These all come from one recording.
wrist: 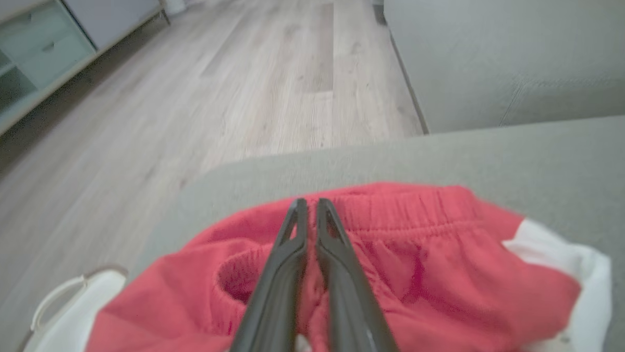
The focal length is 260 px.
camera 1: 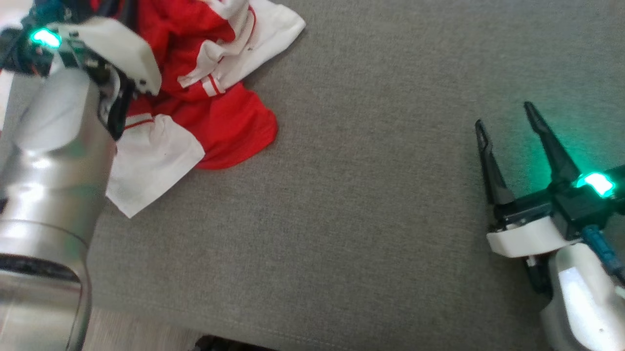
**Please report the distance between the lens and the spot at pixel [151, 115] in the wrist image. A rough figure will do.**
around 122 cm

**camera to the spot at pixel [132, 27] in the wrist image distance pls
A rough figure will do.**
around 179 cm

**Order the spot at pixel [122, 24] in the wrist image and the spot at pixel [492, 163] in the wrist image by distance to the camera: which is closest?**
the spot at pixel [492, 163] in the wrist image

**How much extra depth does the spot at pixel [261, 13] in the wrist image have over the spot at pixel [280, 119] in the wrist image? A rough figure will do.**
around 98 cm

